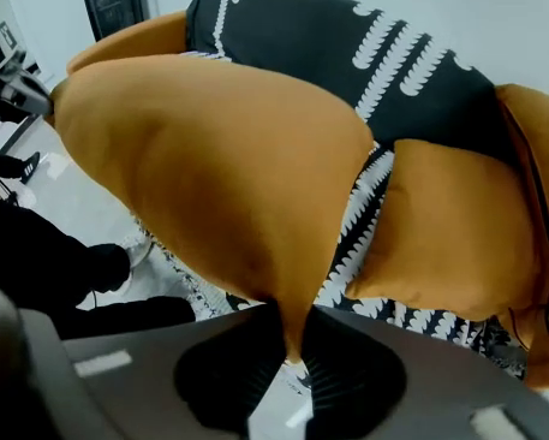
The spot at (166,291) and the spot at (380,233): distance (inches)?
27.3 in
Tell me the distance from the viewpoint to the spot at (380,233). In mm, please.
242 mm
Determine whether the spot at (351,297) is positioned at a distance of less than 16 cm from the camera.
no
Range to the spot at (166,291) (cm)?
59.5 cm
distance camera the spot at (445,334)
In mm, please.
215 mm
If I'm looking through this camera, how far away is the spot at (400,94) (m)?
0.308 m
